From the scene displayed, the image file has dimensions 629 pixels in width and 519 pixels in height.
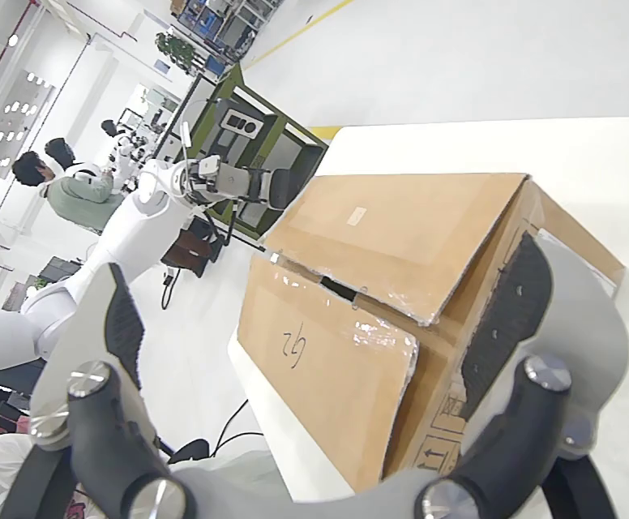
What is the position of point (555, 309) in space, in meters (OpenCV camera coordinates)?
(0.049, 0.010, 0.078)

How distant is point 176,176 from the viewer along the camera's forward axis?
1.950 feet

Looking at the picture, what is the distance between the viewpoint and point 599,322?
76 mm

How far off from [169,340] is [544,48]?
3.141m

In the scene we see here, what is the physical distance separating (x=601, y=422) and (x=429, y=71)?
6.359ft

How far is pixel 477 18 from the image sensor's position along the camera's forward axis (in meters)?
1.710

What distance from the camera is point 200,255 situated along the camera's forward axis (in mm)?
3010

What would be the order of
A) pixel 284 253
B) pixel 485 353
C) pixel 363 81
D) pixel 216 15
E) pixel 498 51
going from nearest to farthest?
pixel 485 353
pixel 284 253
pixel 498 51
pixel 363 81
pixel 216 15

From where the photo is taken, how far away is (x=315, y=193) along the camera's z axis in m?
0.473

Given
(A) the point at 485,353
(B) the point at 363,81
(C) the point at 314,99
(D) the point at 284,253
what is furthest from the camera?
(C) the point at 314,99

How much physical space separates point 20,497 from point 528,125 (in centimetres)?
53.9

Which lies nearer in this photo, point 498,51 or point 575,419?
point 575,419

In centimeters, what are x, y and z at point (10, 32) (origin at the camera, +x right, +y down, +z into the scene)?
(-495.7, -365.5, 588.7)

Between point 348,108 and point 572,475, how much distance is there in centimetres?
260.6

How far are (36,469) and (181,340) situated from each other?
3.138m

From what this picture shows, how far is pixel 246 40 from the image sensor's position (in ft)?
18.307

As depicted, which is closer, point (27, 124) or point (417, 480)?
point (417, 480)

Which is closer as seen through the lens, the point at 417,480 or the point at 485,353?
the point at 417,480

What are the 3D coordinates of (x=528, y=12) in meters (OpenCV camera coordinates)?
(0.849, -0.986, 1.443)

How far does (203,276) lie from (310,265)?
118.30 inches

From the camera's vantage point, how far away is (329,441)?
0.305 m

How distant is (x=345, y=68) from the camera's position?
9.121 feet

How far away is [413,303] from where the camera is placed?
252mm
